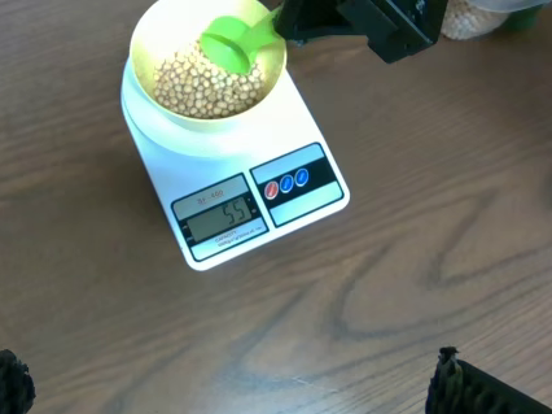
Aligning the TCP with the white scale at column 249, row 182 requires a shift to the right.
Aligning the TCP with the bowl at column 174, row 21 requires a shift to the left.
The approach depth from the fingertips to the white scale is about 11 in.
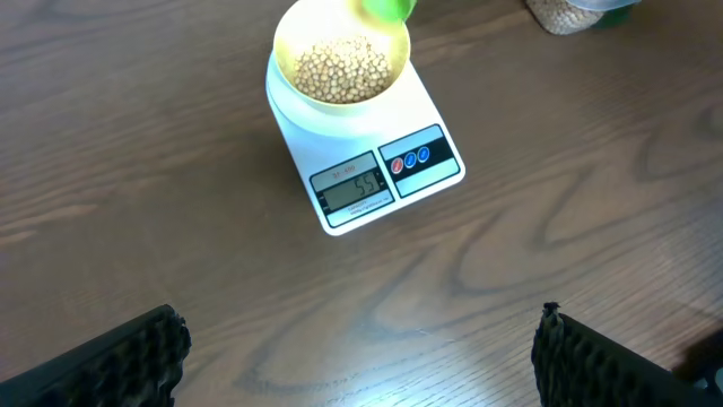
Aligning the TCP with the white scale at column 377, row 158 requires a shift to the right.
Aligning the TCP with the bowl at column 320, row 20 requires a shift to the left.
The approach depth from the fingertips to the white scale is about 11 in.
